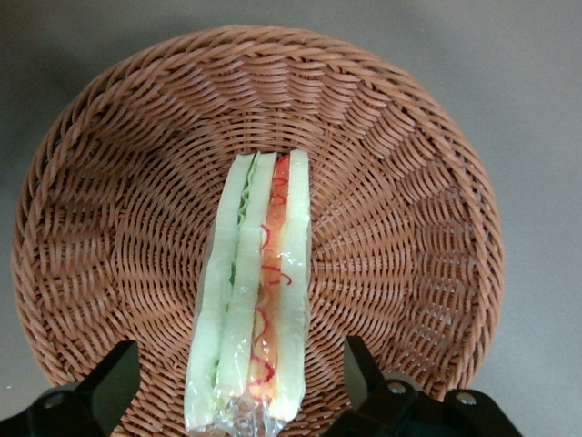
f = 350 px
(1) Is point [467, 287] further back in the scene than point [356, 330]?
Solution: No
(2) How far off is point [86, 293] from whoever took this picture?
Solution: 9.5 inches
(3) Find the depth of point [117, 256].
Solution: 9.8 inches
(4) quick q: point [90, 181] farther from cam than point [342, 324]?
Solution: No
